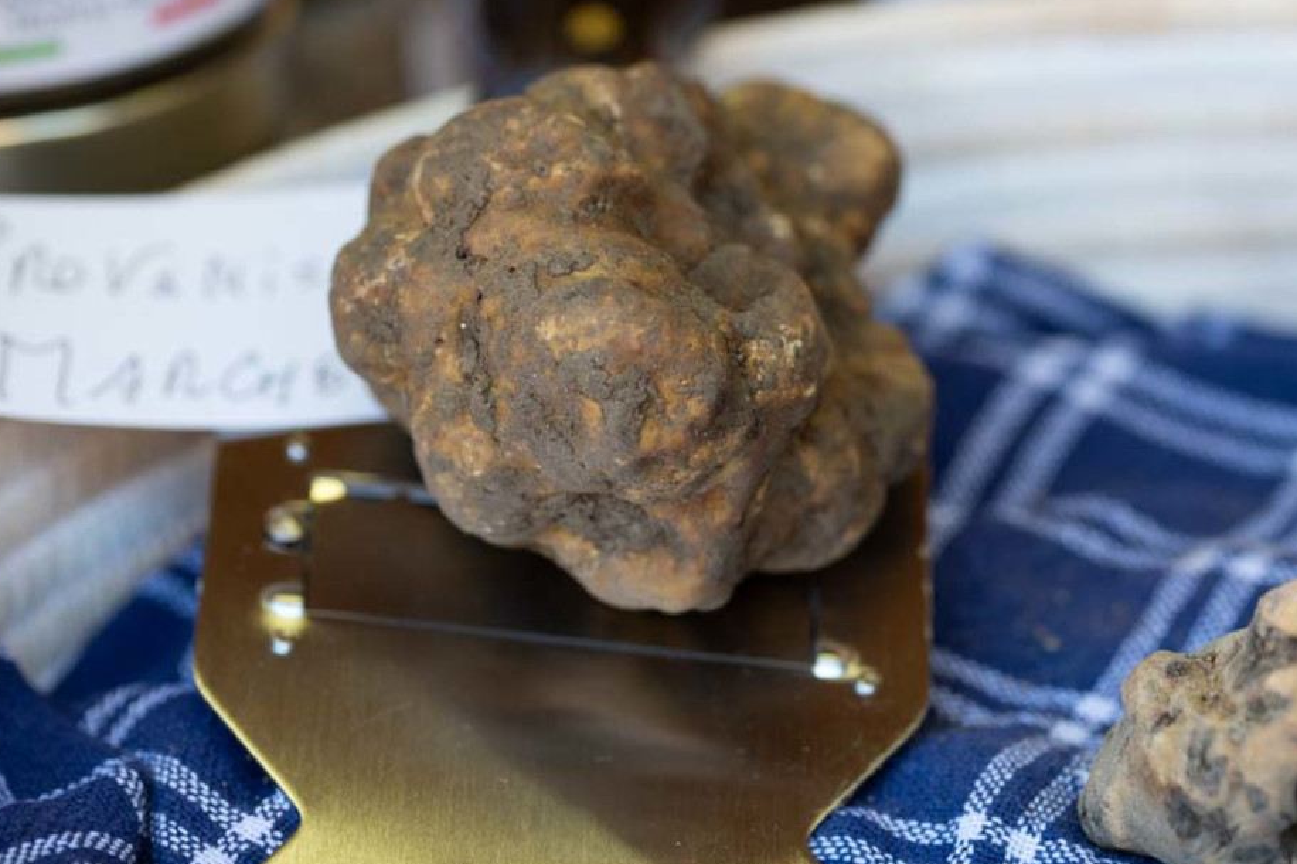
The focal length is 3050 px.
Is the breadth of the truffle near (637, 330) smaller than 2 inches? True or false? false
